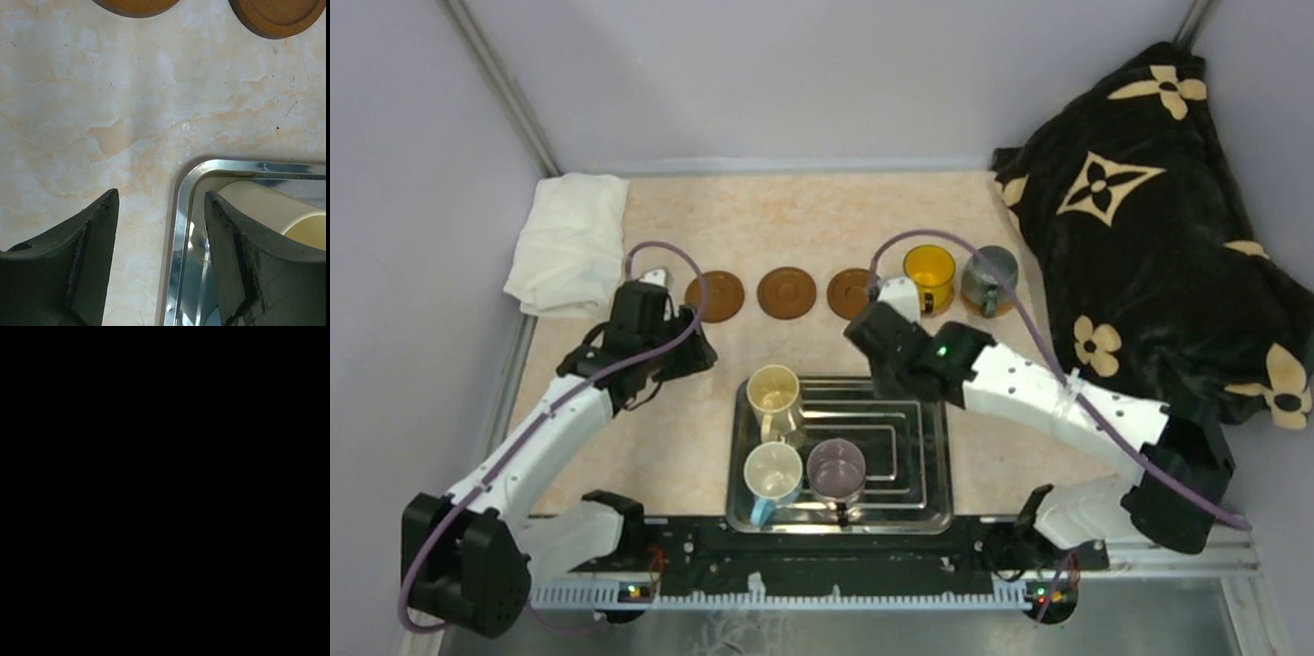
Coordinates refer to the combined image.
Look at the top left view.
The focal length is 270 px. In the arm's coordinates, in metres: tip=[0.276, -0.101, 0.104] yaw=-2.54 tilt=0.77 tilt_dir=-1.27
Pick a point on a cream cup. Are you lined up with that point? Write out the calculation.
Cream cup: pixel (286, 214)
Spot straight below the gripper: (135, 171)
Error right in the picture ~ 0.093 m
Error up in the picture ~ -0.023 m
Picture right, in the arm's axes = (cos(yaw), sin(yaw)) = (cos(-2.54), sin(-2.54)) = (-0.824, -0.566)
Picture up, in the arm's axes = (-sin(yaw), cos(yaw)) = (0.566, -0.824)
Move = error right * picture right + error up * picture up = 0.093 * (-0.824, -0.566) + (-0.023) * (0.566, -0.824) = (-0.090, -0.034) m
New position = tip + move = (0.276, -0.101) + (-0.090, -0.034) = (0.186, -0.135) m
Distance to move = sqrt((-0.090)**2 + (-0.034)**2) = 0.096 m
Lined up (within 0.02 m)? 0.096 >= 0.02, so no
